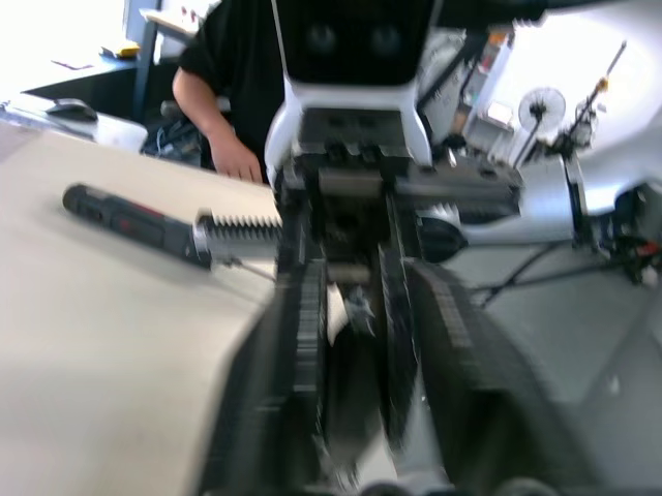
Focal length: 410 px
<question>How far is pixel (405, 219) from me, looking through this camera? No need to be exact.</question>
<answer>The depth is 12 cm.</answer>
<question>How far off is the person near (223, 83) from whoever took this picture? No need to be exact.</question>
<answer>Close to 90 cm.</answer>
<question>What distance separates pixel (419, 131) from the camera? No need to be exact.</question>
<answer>Somewhere near 13 cm.</answer>
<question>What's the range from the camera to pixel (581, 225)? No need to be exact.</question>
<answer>I'd say 29 cm.</answer>
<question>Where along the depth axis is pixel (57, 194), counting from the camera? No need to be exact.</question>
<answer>Its depth is about 44 cm.</answer>
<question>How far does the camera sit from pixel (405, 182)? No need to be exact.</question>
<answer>13 cm from the camera.</answer>
